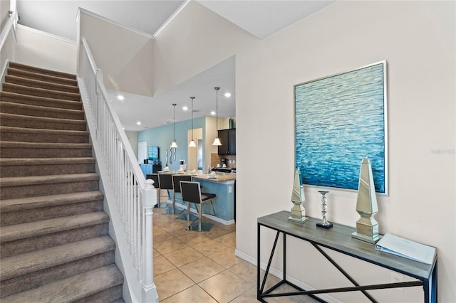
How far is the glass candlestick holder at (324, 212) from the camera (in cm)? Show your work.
Opposite edges: (324, 190), (324, 228)
Real size ~ 31.0 cm
Apparent size = 228 - 190 = 38 px
Focal length ~ 210 px
Depth = focal length * real size / apparent size = 210 * 31.0 / 38 = 171.3 cm
